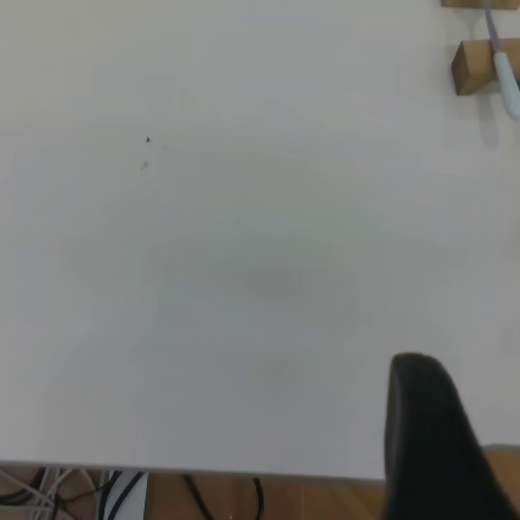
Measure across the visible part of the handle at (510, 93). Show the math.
Actual size: about 5.3 cm
Endpoints: (500, 51), (517, 120)
Size in pixels = sqrt((517 - 500)^2 + (120 - 51)^2) = 71 px
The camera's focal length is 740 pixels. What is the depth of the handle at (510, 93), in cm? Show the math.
Distance from the camera = focal length * actual size / size in pixels = 740 * 5.3 / 71 = 55.2 cm
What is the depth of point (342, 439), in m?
0.464
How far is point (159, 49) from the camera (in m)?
0.597
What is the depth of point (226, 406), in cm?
47.2
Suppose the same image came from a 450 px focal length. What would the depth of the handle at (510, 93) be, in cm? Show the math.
Distance from the camera = focal length * actual size / size in pixels = 450 * 5.3 / 71 = 33.6 cm
